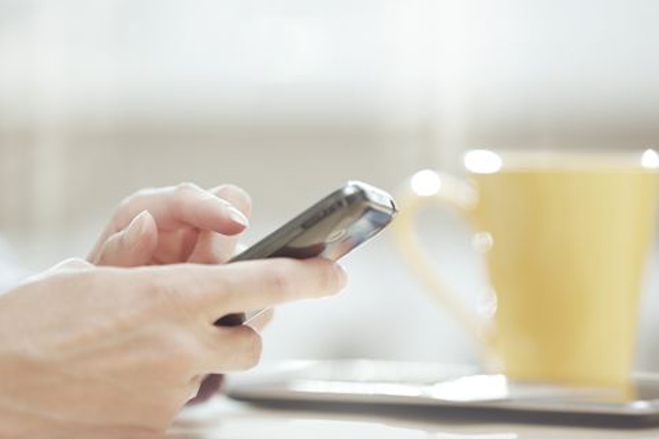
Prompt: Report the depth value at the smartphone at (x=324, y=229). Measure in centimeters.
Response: About 84.2 cm.

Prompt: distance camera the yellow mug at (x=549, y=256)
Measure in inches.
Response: About 44.1 in.

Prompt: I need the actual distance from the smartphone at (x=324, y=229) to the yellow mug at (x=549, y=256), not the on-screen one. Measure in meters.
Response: About 0.308 m.

